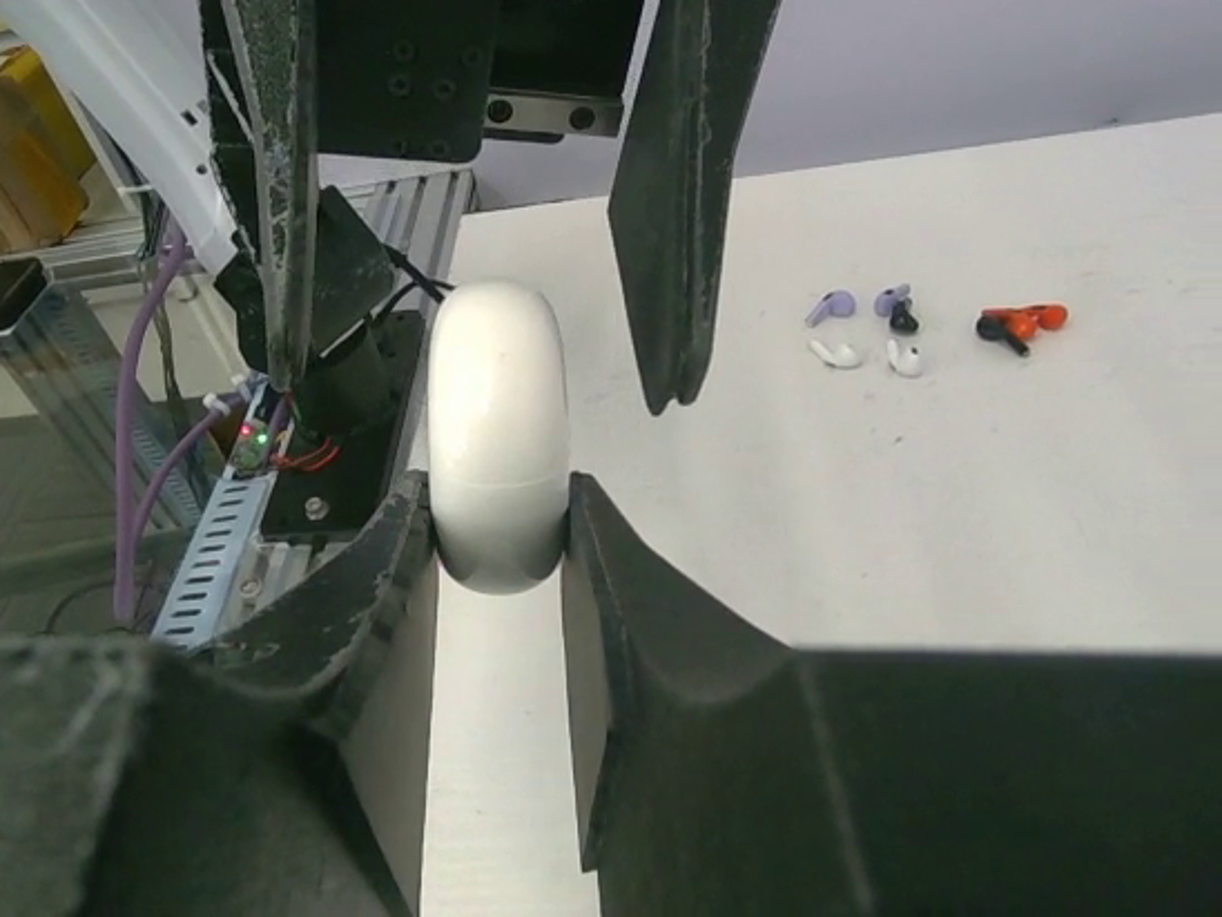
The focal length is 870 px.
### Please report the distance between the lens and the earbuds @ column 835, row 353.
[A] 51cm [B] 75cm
[A]

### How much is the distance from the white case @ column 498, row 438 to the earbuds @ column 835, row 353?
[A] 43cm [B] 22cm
[A]

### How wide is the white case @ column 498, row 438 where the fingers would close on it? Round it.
2cm.

